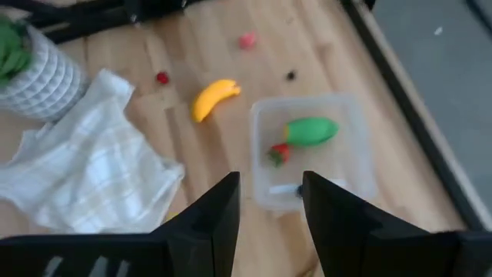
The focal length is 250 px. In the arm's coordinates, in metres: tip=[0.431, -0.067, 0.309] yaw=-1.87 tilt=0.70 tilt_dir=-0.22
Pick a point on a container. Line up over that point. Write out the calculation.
Container: pixel (350, 142)
Where the gripper would land: (269, 214)
Error right in the picture: about 0.142 m
Error up in the picture: about 0.119 m
Picture right, in the arm's axes = (cos(yaw), sin(yaw)) = (cos(-1.87), sin(-1.87)) = (-0.295, -0.956)
Picture up, in the arm's axes = (-sin(yaw), cos(yaw)) = (0.956, -0.295)
Move = error right * picture right + error up * picture up = 0.142 * (-0.295, -0.956) + 0.119 * (0.956, -0.295) = (0.072, -0.171) m
Goal = tip + move = (0.431, -0.067) + (0.072, -0.171) = (0.503, -0.238) m
Distance to move = sqrt(0.072^2 + (-0.171)^2) = 0.186 m
Lined up to begin with (within 0.02 m)? 0.186 >= 0.02, so no
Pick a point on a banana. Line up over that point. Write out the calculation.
Banana: pixel (213, 98)
Where the gripper would land: (269, 214)
Error right in the picture: about -0.095 m
Error up in the picture: about 0.194 m
Picture right, in the arm's axes = (cos(yaw), sin(yaw)) = (cos(-1.87), sin(-1.87)) = (-0.295, -0.956)
Picture up, in the arm's axes = (-sin(yaw), cos(yaw)) = (0.956, -0.295)
Move = error right * picture right + error up * picture up = -0.095 * (-0.295, -0.956) + 0.194 * (0.956, -0.295) = (0.213, 0.034) m
Goal = tip + move = (0.431, -0.067) + (0.213, 0.034) = (0.644, -0.033) m
Distance to move = sqrt(0.213^2 + 0.034^2) = 0.216 m
Lined up to begin with (within 0.02 m)? 0.216 >= 0.02, so no
